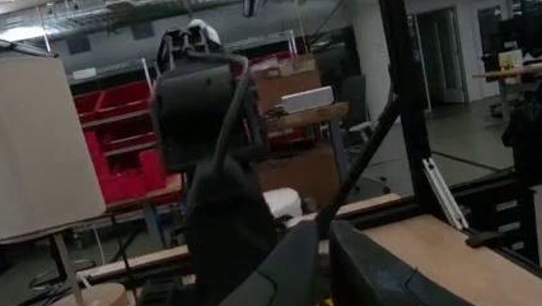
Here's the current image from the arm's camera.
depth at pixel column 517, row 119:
0.8 m.
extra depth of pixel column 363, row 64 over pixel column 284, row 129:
2.4 m.
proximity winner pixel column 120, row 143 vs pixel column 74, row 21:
Pixel column 120, row 143.
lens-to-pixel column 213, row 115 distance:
0.3 m.
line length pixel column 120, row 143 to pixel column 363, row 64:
2.7 m.
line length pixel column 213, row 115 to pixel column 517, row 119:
0.7 m.
